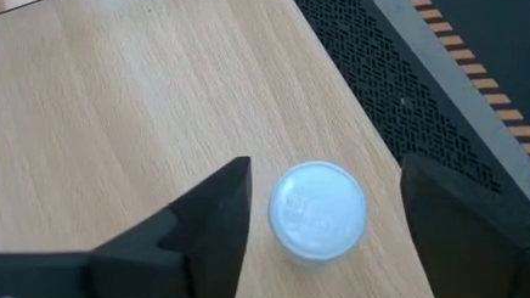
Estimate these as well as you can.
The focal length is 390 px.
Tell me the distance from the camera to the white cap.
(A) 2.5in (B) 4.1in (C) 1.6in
B
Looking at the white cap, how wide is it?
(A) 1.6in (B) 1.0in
B
